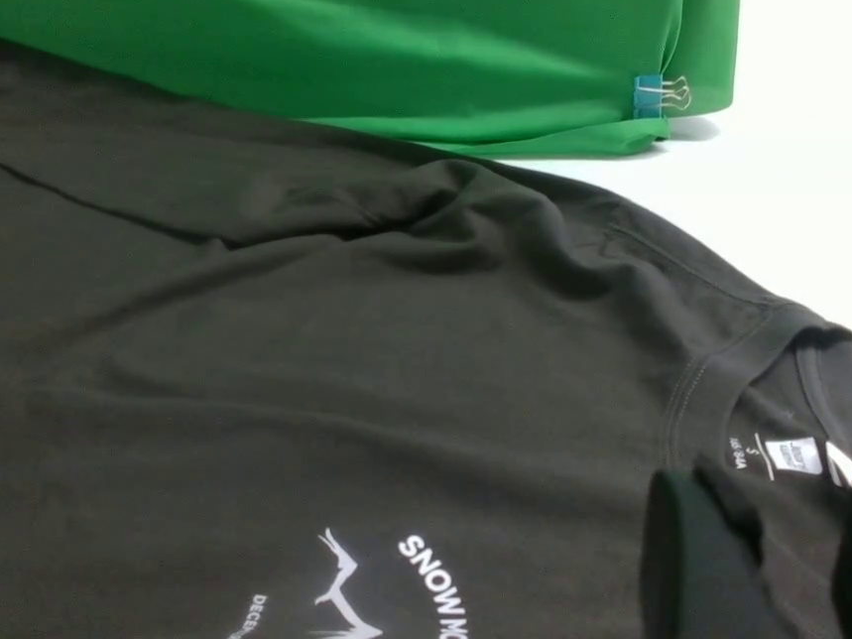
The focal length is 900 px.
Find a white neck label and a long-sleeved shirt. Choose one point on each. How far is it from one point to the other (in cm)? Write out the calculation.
White neck label: pixel (793, 456), depth: about 36.3 cm
Long-sleeved shirt: pixel (288, 320), depth: about 46.0 cm
Difference in the image plane: about 22.7 cm
Depth difference = 46.0 - 36.3 = 9.7 cm
Straight-line distance = sqrt(difference in the image plane^2 + depth difference^2) = sqrt(22.7^2 + 9.7^2) = 24.7 cm
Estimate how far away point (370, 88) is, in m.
0.678
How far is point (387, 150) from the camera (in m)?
0.625
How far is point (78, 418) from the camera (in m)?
0.393
